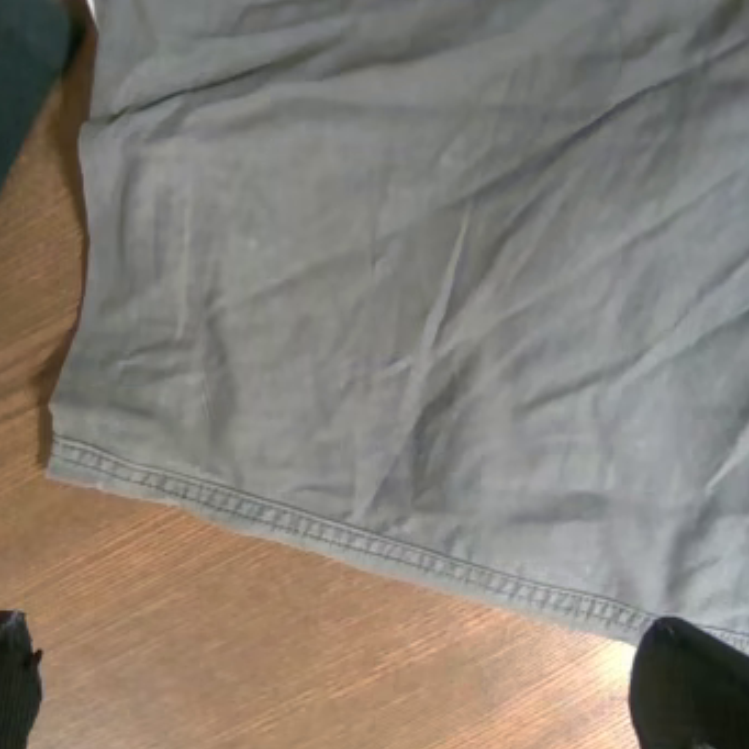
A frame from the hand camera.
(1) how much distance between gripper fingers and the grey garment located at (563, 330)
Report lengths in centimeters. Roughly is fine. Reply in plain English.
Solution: Estimated at 23 centimetres.
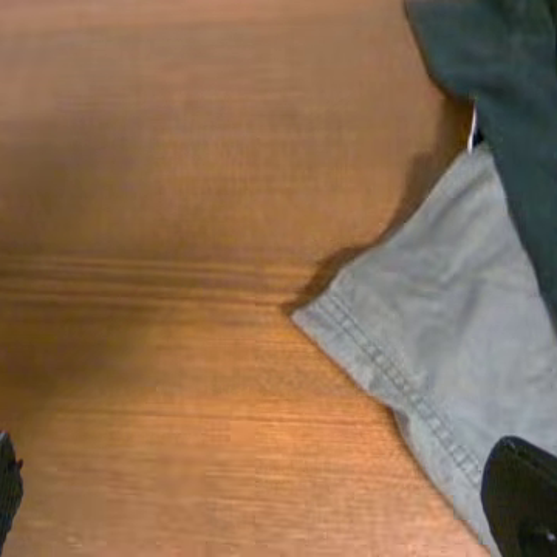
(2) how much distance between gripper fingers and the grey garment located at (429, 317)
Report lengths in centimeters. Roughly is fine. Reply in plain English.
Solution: Estimated at 24 centimetres.
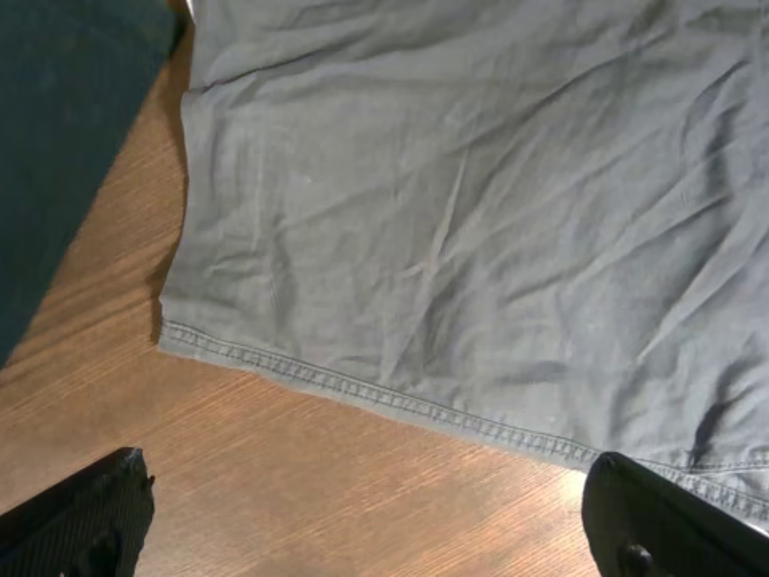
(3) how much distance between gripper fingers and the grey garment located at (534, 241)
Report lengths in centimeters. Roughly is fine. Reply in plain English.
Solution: Estimated at 23 centimetres.
